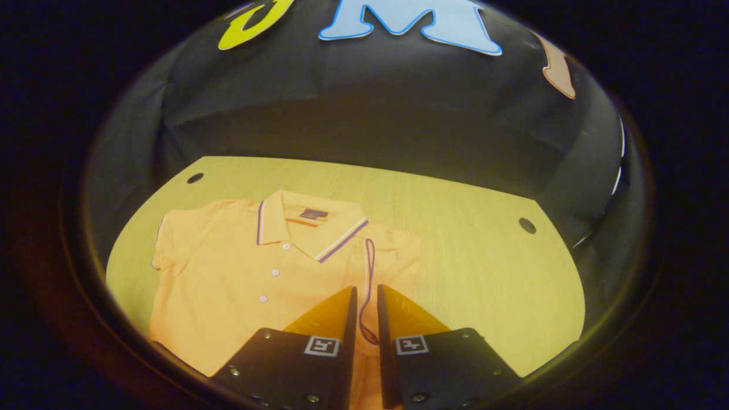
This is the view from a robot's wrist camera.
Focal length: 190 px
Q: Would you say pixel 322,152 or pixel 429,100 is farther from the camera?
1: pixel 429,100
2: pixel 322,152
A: 2
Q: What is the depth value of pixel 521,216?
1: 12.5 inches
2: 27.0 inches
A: 1
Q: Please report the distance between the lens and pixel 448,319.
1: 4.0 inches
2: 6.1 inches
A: 2
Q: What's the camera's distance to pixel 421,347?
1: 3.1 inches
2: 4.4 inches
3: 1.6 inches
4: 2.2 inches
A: 4
